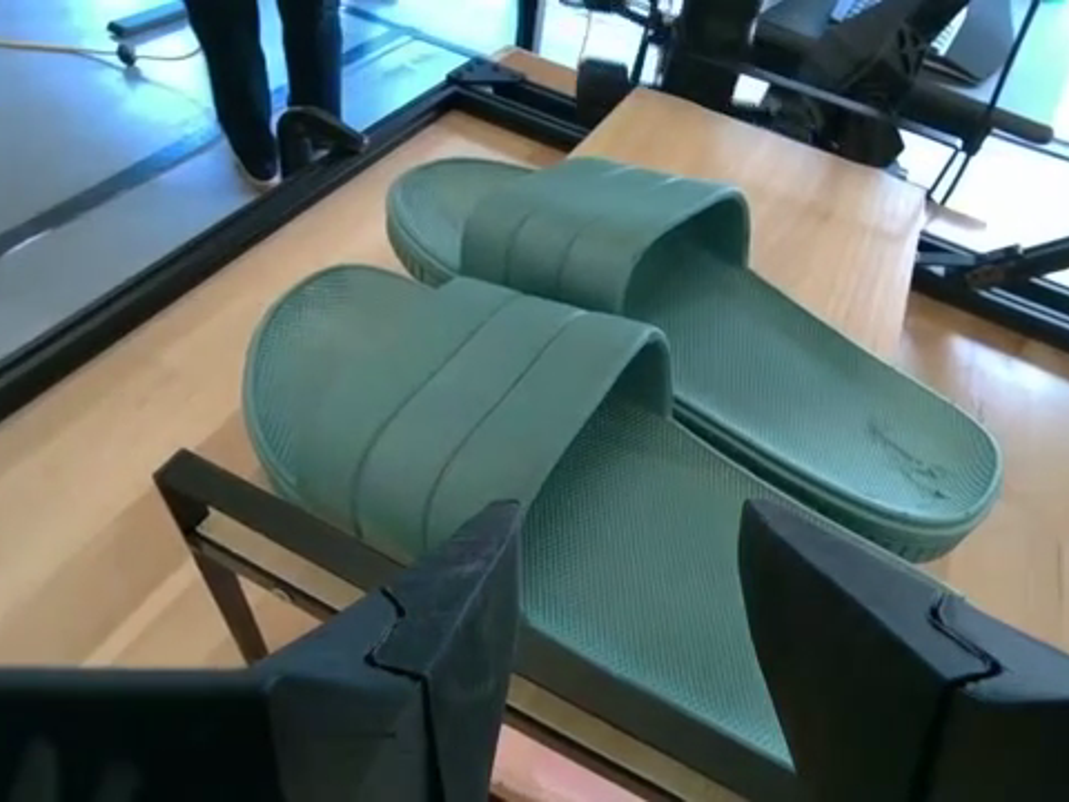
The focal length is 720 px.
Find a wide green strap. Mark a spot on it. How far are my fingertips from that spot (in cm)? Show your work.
Where the fingertips would meet: at (614, 534), depth ≈ 11.0 cm
Wide green strap: at (448, 422), depth ≈ 20.1 cm
Forward = object depth - fingertip depth = 20.1 - 11.0 = 9.1 cm
Right of the fingertips ≈ -3.8 cm
Down from the fingertips ≈ -1.5 cm
Distance = √(forward² + right² + down²) = √(9.1² + (-3.8)² + (-1.5)²) = 10.0 cm
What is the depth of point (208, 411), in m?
0.435
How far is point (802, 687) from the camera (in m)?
0.078
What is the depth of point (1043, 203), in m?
0.746
